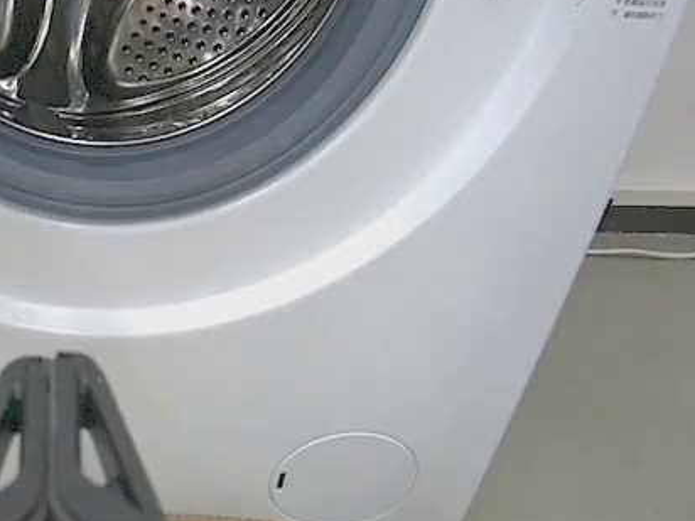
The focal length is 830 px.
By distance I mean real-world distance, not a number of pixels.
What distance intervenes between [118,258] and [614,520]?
539 mm

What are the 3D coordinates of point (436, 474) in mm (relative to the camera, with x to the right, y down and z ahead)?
(66, 168, 682)

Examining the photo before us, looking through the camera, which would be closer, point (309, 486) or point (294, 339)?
point (294, 339)

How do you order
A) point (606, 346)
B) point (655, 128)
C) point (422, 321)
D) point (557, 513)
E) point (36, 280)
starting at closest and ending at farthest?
point (36, 280)
point (422, 321)
point (557, 513)
point (606, 346)
point (655, 128)

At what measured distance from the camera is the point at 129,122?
1.739ft

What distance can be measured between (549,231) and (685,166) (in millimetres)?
763

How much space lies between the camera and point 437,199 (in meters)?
0.543

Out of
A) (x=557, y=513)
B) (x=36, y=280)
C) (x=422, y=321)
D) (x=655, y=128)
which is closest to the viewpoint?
(x=36, y=280)

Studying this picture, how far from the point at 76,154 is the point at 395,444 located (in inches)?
12.73

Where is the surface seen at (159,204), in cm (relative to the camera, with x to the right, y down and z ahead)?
(-11.5, -3.6, 51.2)

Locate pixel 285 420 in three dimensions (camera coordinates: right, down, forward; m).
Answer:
(-0.044, 0.117, 0.610)

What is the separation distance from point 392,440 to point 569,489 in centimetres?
27.3

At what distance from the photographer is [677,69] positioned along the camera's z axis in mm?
1177

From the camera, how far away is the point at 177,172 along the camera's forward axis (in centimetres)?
50.8

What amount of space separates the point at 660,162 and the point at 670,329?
24.9cm

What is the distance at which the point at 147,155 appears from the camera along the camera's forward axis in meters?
0.513

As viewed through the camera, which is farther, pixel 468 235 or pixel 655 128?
pixel 655 128

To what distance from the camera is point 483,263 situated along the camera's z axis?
1.881 feet

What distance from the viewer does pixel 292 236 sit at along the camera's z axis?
0.547 metres

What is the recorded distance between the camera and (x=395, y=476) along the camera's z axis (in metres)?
0.672

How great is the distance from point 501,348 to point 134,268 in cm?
25.8

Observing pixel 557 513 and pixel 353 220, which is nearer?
pixel 353 220

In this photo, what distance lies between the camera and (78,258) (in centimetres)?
51.5
